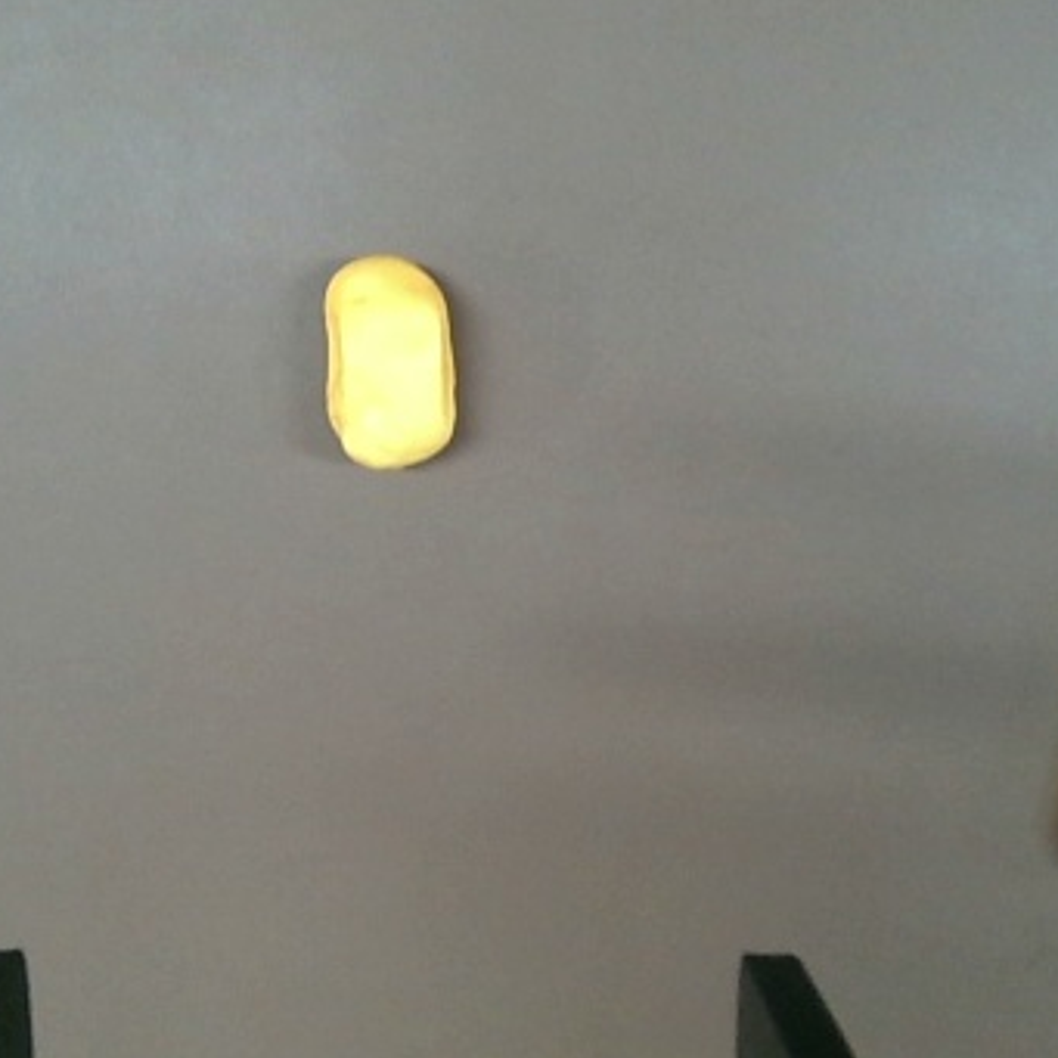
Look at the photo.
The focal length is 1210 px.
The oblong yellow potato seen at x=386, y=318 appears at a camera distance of 50.0 cm.
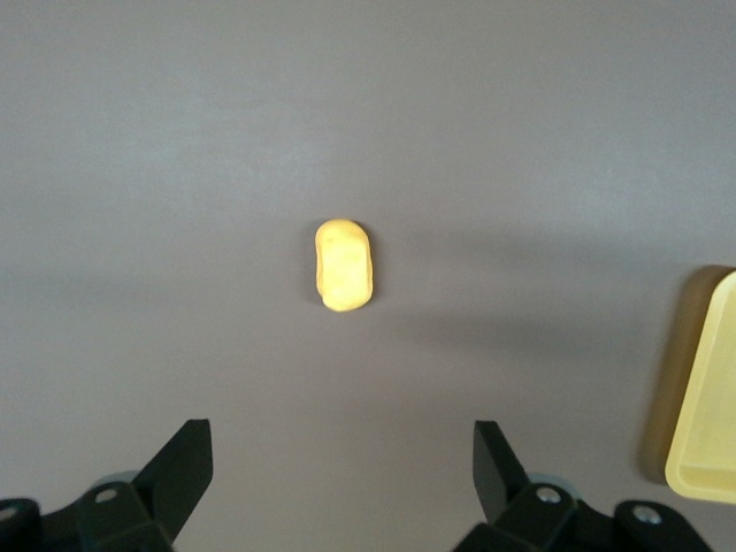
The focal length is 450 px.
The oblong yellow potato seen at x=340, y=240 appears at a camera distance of 41.1 cm.
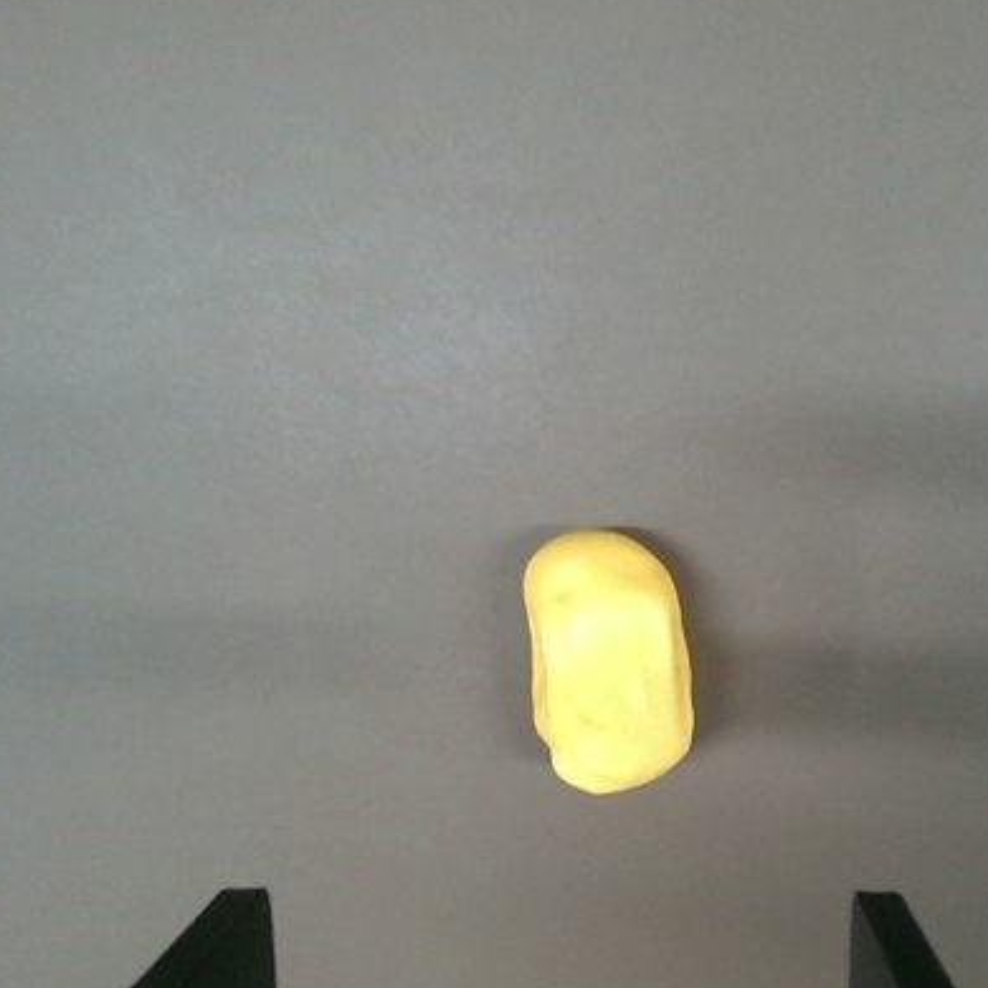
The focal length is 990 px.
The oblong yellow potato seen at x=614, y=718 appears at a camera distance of 31.2 cm.
